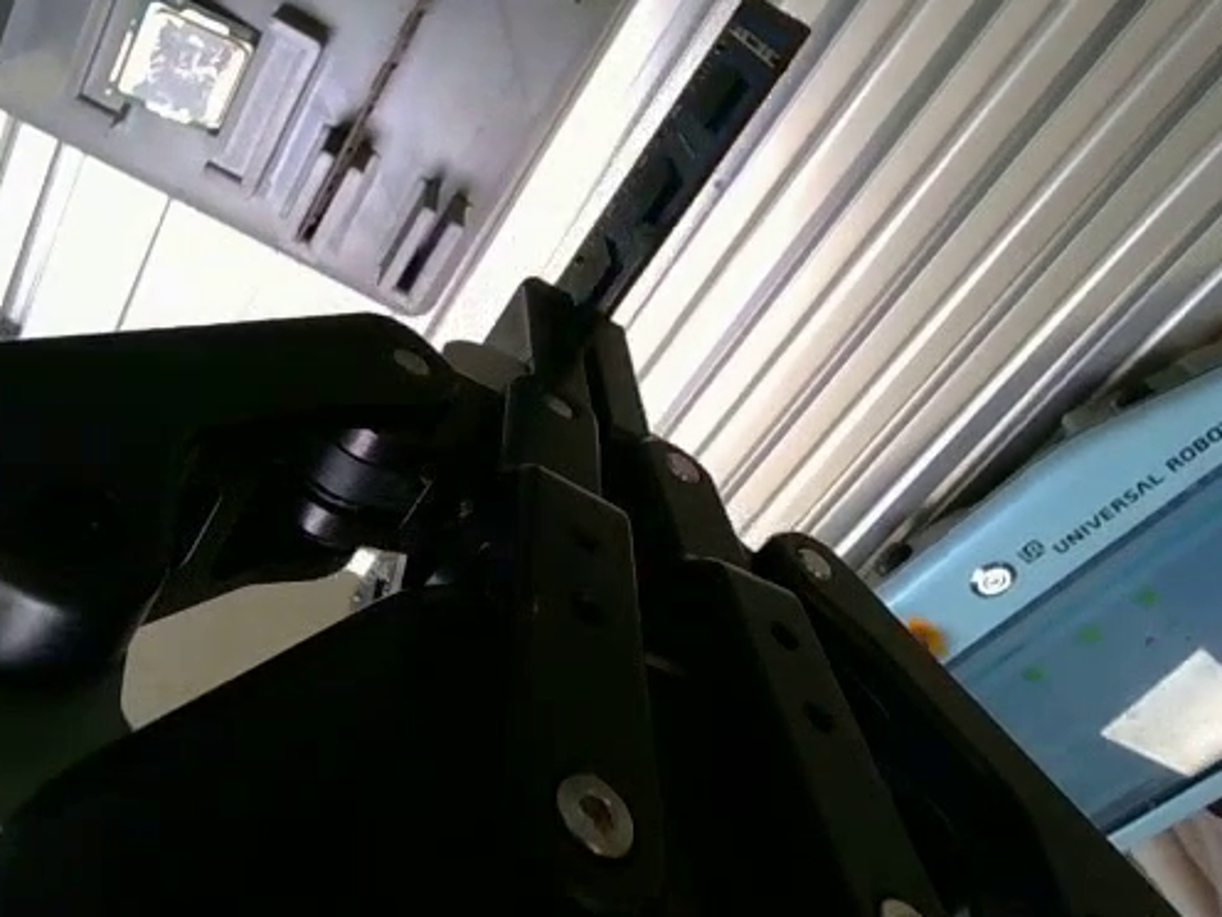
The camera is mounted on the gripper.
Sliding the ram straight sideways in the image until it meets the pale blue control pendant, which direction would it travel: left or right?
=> right
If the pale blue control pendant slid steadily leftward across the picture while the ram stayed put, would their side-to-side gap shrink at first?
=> yes
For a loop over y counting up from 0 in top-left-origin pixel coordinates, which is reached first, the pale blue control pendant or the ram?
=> the ram
